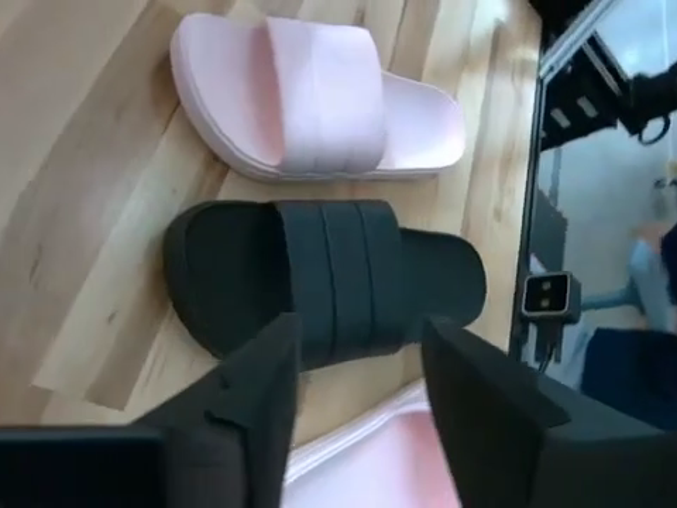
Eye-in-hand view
**Question:** Please find the distance between the black slide seen at (325, 282) and the gripper's fingertips. Use mm. Format: JSON
**Answer:** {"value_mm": 149}

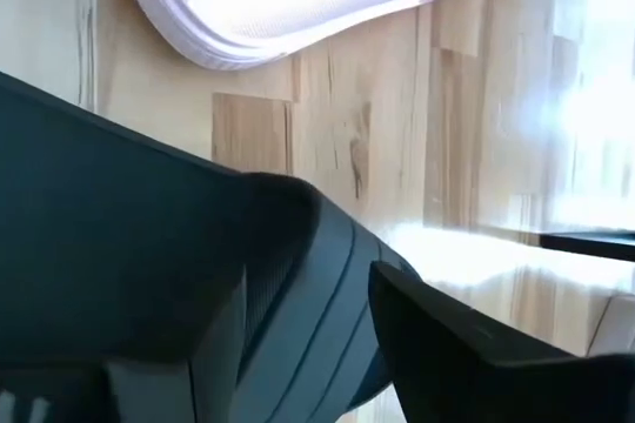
**Question:** Please find the distance between the strap seen at (293, 293) and the gripper's fingertips. Use mm. Format: JSON
**Answer:** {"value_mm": 22}

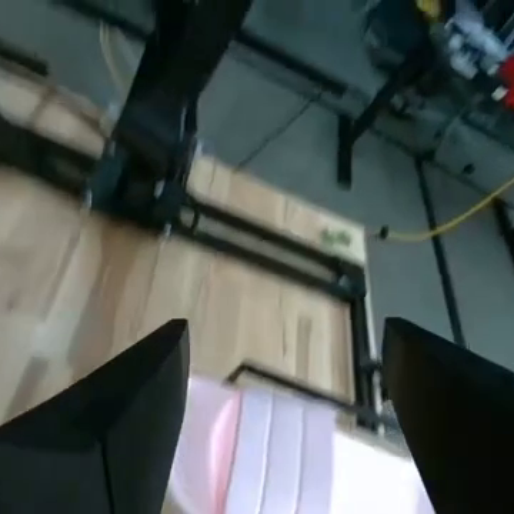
**Question:** Please find the distance between the pink slides seen at (261, 443) and the gripper's fingertips. Use mm. Format: JSON
**Answer:** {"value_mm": 263}

